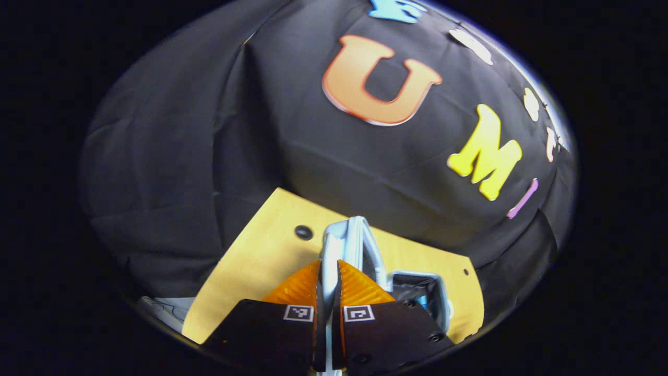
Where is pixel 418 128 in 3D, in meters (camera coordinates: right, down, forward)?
(0.239, -0.195, 0.382)

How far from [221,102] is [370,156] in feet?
1.590

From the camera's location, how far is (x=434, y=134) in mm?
381

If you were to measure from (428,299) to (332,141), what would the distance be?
0.618 meters

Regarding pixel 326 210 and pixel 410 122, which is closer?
pixel 410 122

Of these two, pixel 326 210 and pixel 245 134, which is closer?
pixel 245 134

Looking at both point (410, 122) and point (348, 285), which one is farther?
point (410, 122)

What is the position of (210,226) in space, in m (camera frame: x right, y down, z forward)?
(-0.522, 0.172, 0.568)

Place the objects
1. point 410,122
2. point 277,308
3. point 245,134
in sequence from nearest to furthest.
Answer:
point 277,308, point 410,122, point 245,134

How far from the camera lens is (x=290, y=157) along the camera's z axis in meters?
0.474

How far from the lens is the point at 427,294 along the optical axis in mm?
364

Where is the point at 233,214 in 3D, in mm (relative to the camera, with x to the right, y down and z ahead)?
(-419, 110, 620)

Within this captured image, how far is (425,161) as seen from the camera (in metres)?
0.428

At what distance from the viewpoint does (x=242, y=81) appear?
327 millimetres

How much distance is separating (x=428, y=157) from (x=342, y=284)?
0.464 m

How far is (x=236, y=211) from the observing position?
61.3cm

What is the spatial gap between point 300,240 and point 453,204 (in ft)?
1.764

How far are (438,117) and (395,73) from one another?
17.8cm

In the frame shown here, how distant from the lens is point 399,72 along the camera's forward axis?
11.91 inches

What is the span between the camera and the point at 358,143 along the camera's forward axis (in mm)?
431

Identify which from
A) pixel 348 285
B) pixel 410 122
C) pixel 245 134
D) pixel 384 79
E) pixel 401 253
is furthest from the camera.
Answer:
pixel 401 253

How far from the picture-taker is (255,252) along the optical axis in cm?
32.6

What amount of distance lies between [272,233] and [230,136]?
14.26 inches
